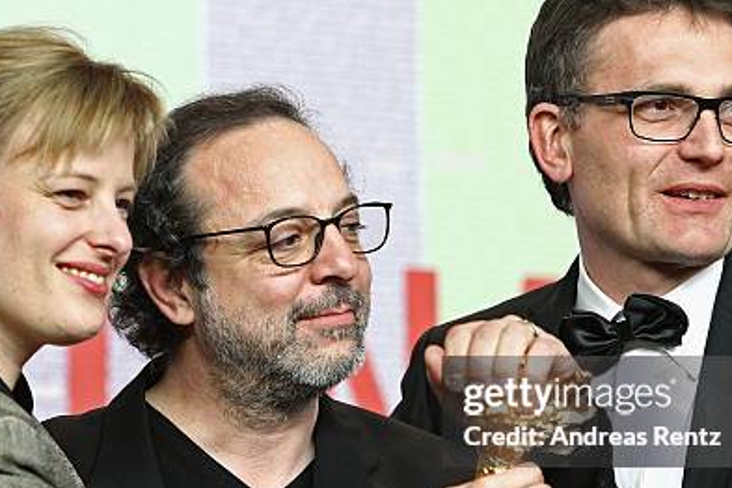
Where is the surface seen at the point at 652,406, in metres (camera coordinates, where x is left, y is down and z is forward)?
(-0.42, 0.24, 5.79)

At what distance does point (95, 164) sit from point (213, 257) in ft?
3.75

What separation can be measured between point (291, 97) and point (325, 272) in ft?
3.04

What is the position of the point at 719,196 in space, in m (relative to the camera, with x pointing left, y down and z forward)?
(-0.51, -0.07, 5.74)

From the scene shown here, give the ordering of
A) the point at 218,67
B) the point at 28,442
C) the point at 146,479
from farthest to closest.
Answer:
the point at 218,67
the point at 146,479
the point at 28,442

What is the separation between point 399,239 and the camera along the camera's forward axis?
8.64 meters

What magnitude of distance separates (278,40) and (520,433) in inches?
148

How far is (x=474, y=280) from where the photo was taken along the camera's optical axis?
8.77 meters

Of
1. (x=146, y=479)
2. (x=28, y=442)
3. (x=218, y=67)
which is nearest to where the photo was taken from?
(x=28, y=442)

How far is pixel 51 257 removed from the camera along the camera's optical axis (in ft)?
15.4

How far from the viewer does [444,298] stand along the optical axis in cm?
868

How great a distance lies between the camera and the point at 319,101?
8550mm

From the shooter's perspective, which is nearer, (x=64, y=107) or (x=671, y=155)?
(x=64, y=107)

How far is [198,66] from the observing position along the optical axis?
27.6 feet

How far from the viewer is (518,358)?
490 centimetres

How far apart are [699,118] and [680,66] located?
0.09 m

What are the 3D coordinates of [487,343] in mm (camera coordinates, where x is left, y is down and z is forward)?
(-151, 125, 4965)

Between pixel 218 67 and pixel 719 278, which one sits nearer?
pixel 719 278

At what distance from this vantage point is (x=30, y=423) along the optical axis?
434 cm

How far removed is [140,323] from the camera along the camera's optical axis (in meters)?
6.18

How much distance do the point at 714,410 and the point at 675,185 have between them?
14.9 inches

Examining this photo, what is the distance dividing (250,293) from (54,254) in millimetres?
1076
